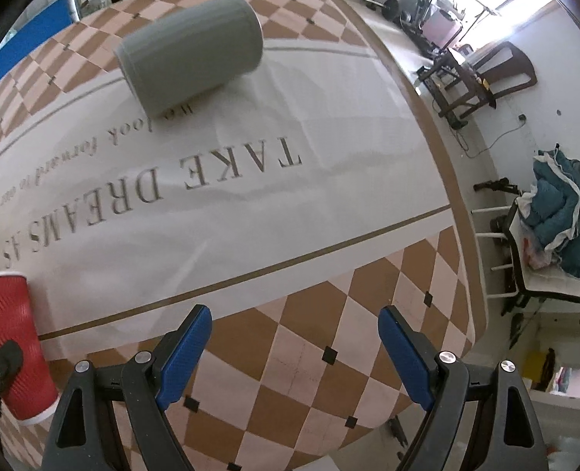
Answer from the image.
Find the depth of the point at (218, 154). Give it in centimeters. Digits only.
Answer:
17.7
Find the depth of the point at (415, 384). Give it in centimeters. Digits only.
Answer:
6.4
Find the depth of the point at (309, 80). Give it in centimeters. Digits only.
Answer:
21.2
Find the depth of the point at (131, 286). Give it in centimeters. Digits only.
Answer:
14.5
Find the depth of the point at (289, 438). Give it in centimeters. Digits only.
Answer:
15.6
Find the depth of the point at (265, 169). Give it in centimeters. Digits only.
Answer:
18.5
